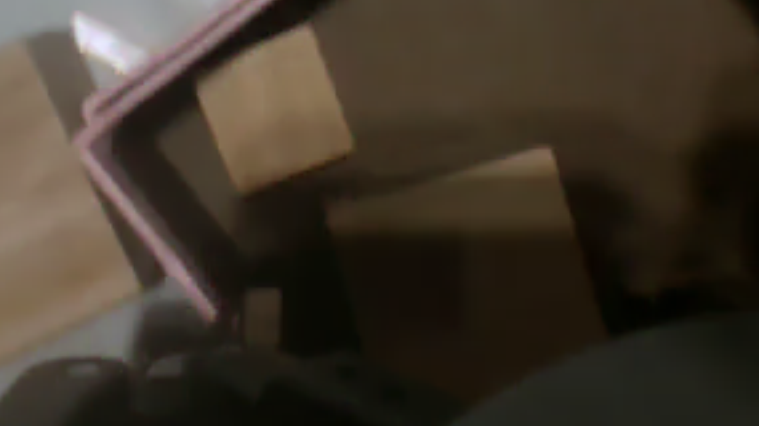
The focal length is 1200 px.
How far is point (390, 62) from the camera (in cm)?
29.8
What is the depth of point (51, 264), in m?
0.250
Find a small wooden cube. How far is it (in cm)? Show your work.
Pixel: (272, 105)
Endpoints: (250, 52), (301, 175)
Size in the image = √((301 - 250)² + (175 - 52)²) = 133 px
True size ≈ 3.0 cm
Depth = focal length · true size / size in the image = 1200 · 3.0 / 133 = 27.1 cm
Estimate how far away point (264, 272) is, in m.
0.286
